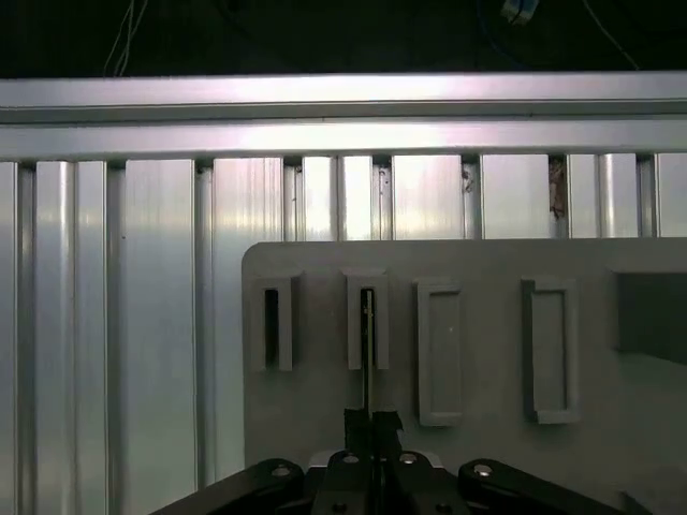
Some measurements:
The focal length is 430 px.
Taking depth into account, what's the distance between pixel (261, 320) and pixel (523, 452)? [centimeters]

12.4 centimeters.

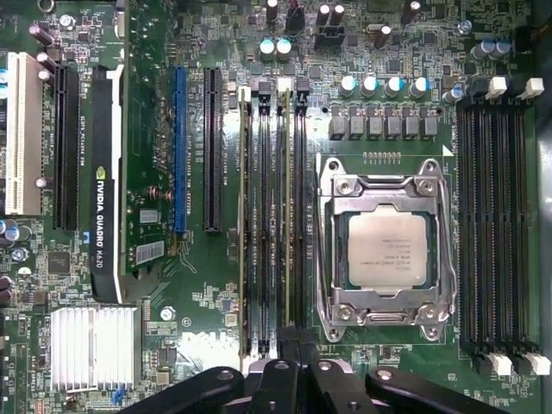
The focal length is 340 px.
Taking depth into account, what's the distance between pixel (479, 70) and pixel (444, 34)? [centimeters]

2.9 centimeters.

